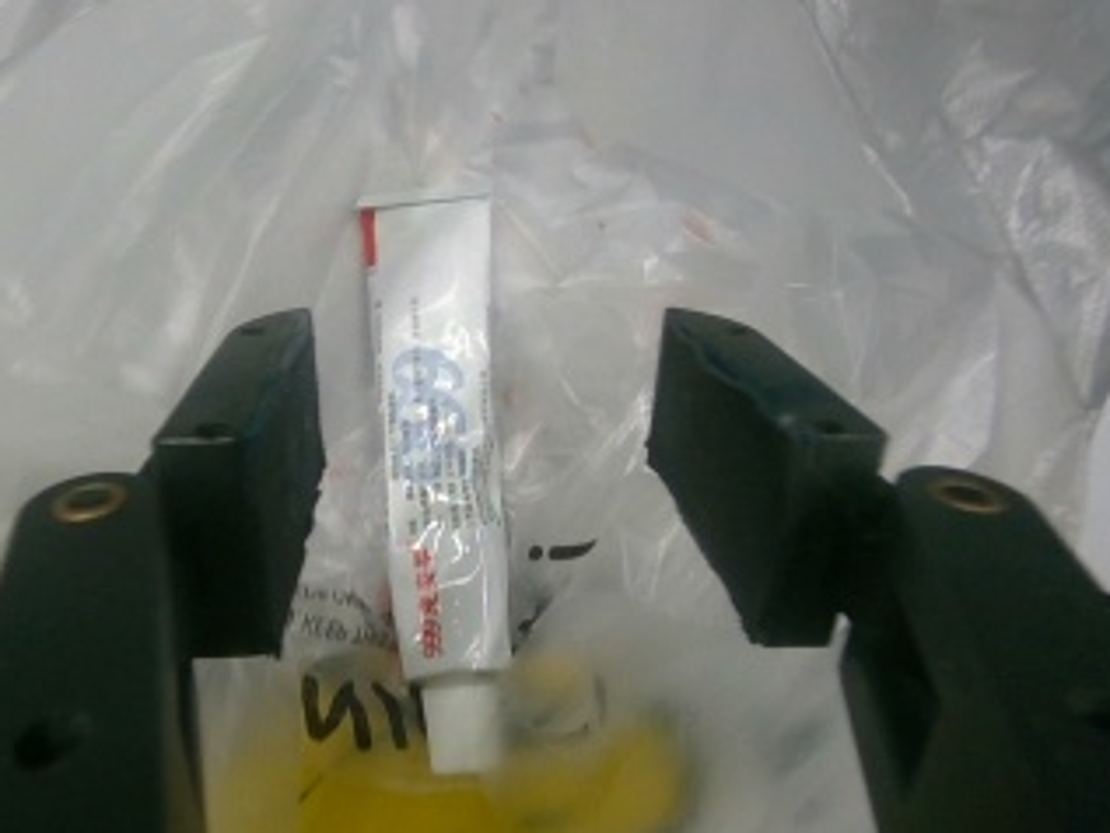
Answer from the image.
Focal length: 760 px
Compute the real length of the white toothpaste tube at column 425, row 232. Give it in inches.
5.1 in
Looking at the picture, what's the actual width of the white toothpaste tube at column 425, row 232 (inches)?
0.9 in
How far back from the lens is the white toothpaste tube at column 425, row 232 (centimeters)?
18.6 cm
